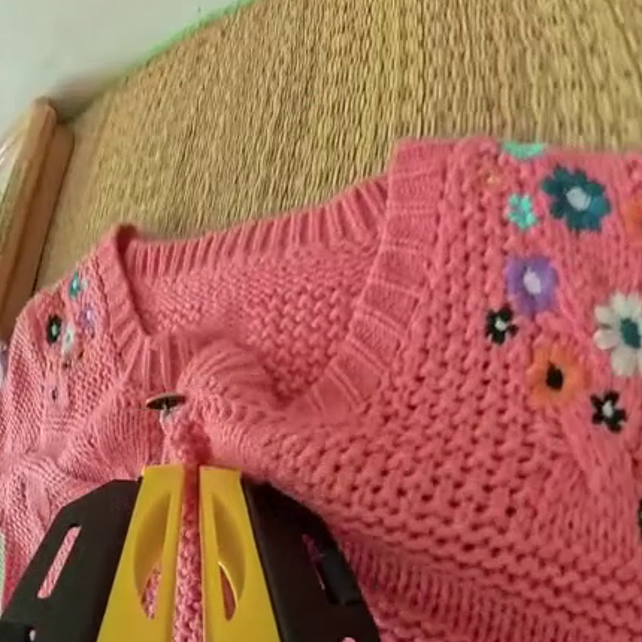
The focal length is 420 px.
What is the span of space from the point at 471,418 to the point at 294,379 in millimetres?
72

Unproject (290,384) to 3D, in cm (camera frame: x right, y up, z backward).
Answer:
(-1.2, -2.4, -16.5)

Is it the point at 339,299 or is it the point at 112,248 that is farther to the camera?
the point at 112,248

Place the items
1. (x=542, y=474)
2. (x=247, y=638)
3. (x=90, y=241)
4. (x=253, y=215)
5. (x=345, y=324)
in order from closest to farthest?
1. (x=247, y=638)
2. (x=542, y=474)
3. (x=345, y=324)
4. (x=253, y=215)
5. (x=90, y=241)

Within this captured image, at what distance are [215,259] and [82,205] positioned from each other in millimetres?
244

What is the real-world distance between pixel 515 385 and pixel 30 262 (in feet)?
1.523

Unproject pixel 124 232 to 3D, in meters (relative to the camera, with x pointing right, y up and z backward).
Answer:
(-0.124, 0.066, -0.265)

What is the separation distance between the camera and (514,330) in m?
0.120

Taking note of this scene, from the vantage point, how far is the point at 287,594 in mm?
69

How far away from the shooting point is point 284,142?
23.0 cm

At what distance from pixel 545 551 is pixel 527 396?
4.0 cm

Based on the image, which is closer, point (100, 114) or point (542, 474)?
point (542, 474)

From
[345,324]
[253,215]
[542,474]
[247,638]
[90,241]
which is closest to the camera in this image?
[247,638]

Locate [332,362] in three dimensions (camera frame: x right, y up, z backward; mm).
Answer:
(4, -15, -157)

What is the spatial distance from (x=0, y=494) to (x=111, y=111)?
1.318 feet

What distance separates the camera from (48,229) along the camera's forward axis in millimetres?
420

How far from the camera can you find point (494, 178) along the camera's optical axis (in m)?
0.139

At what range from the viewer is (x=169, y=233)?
267 mm

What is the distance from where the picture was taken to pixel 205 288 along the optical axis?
216mm

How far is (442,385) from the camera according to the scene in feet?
0.410

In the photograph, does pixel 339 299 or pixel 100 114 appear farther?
pixel 100 114

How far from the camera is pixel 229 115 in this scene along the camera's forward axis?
0.269 m

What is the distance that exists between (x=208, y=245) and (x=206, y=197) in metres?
0.044
